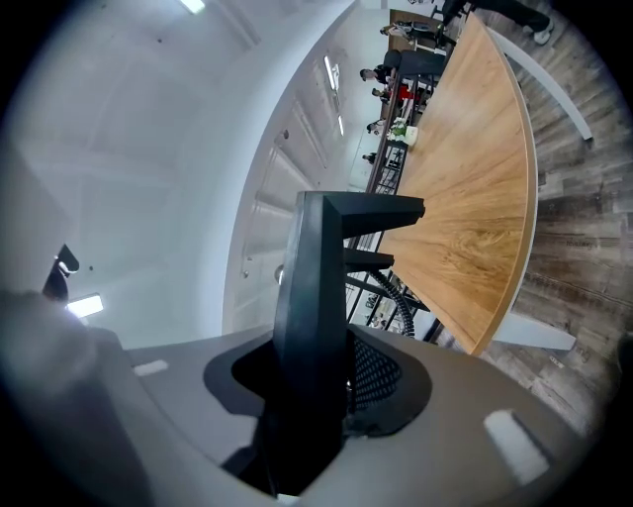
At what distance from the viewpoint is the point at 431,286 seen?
11.70 inches

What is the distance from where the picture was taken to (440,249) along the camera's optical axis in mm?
307

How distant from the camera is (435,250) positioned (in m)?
0.33

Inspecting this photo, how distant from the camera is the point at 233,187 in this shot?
1322 mm

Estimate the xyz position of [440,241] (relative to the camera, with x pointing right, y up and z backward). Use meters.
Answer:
(0.320, 0.031, -0.317)

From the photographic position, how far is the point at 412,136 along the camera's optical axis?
0.72 metres

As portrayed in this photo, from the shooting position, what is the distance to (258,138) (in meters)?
1.23

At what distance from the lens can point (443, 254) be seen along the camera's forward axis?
0.29 m

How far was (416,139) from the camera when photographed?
73.9cm

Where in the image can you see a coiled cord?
(401, 302)

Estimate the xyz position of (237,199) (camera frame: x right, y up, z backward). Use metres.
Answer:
(-0.774, 0.534, -1.337)
